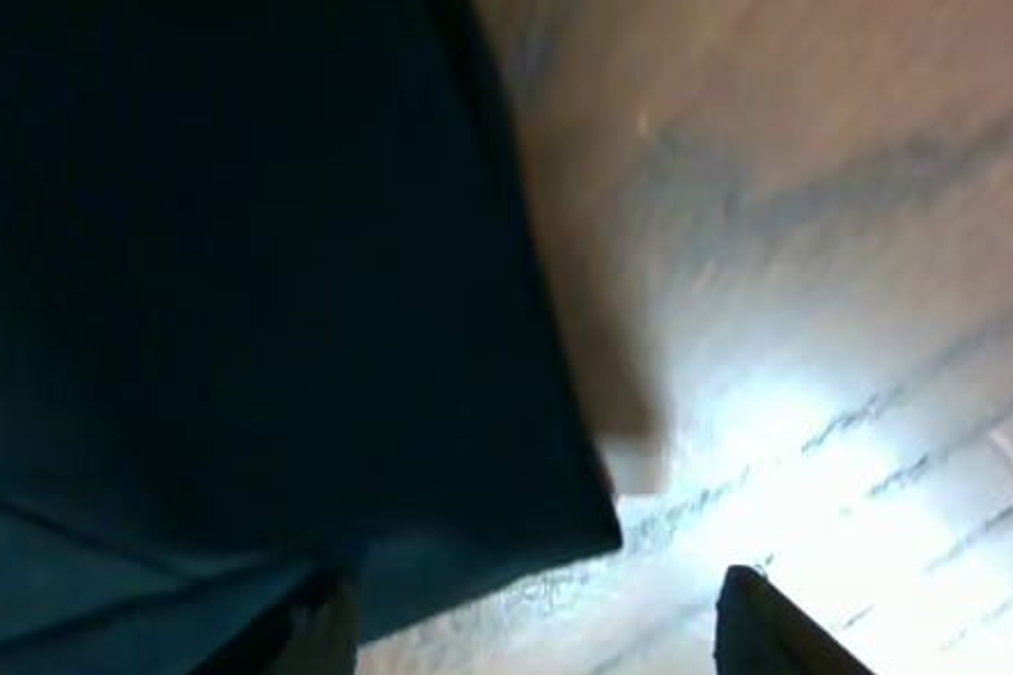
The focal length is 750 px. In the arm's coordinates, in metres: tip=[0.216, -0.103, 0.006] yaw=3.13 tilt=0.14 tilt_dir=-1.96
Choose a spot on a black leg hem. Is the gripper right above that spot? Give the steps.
Black leg hem: pixel (155, 288)
Going straight down, the gripper lands at: (530, 544)
Gap right in the picture ≈ -0.049 m
Gap up in the picture ≈ 0.039 m
Picture right, in the arm's axes = (cos(yaw), sin(yaw)) = (cos(3.13), sin(3.13)) = (-1.000, 0.012)
Picture up, in the arm's axes = (-sin(yaw), cos(yaw)) = (-0.012, -1.000)
Move = gap right · picture right + gap up · picture up = -0.049 · (-1.000, 0.012) + 0.039 · (-0.012, -1.000) = (0.049, -0.040) m
New position = tip + move = (0.216, -0.103) + (0.049, -0.040) = (0.265, -0.143) m
Distance to move = √(0.049² + (-0.040)²) = 0.063 m
Lined up (within 0.02 m)? 0.063 ≥ 0.02, so no
